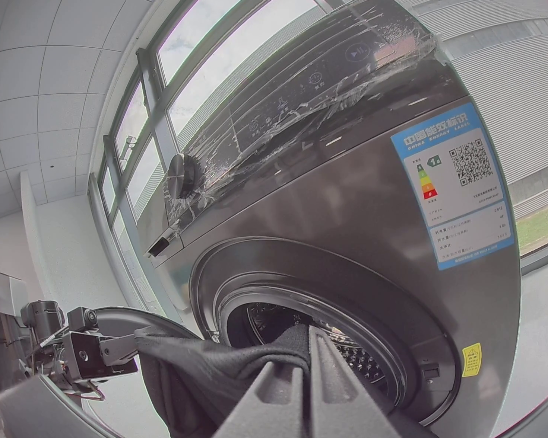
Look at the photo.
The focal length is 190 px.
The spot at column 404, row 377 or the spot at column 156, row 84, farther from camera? The farther one is the spot at column 156, row 84.
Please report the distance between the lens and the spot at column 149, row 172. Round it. The depth is 182 centimetres.
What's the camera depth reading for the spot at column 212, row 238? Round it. 25 centimetres or so.
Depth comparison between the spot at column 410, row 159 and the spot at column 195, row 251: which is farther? It would be the spot at column 195, row 251.
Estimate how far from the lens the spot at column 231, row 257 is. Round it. 25 centimetres from the camera.
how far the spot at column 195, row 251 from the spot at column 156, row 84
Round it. Somewhere around 192 centimetres.
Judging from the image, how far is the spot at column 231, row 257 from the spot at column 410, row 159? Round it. I get 23 centimetres.
